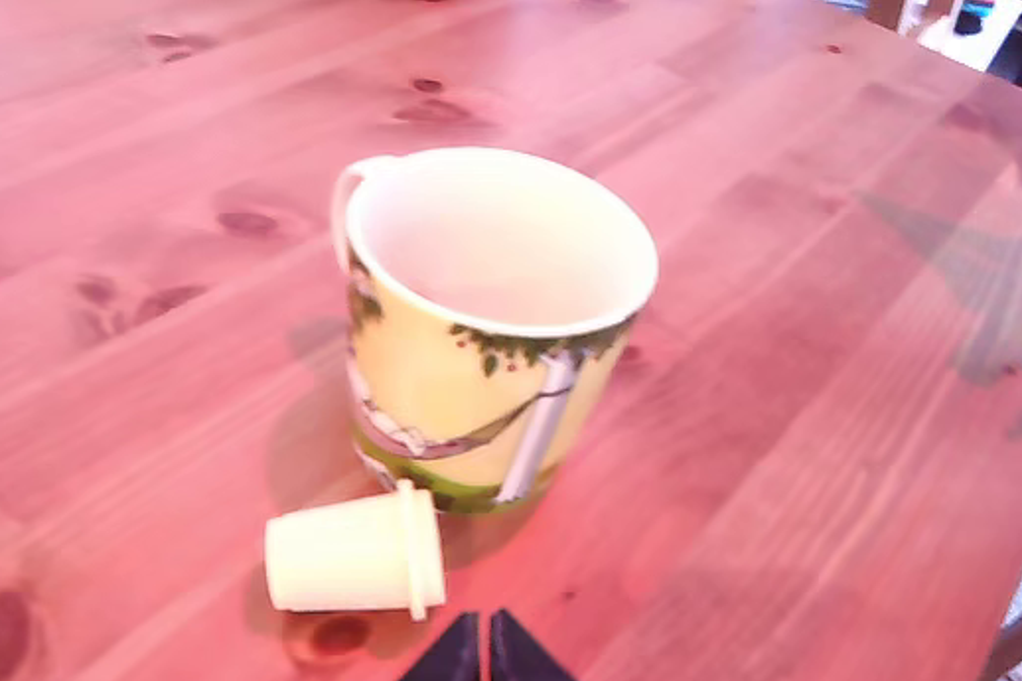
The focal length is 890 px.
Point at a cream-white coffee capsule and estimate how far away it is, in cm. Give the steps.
Pixel: (358, 553)
Opposite edges: (267, 563), (440, 548)
Size in pixels = √((440 − 267)² + (563 − 548)²) = 174 px
Real size ≈ 4.5 cm
Depth = focal length × real size / size in pixels = 890 × 4.5 / 174 = 23.0 cm
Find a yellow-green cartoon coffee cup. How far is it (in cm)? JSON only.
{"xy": [490, 338], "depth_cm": 21.1}
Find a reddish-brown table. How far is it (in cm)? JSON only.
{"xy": [46, 354], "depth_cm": 28.9}
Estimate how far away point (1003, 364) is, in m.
0.365
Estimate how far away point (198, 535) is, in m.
0.252
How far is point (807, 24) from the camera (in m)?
0.580
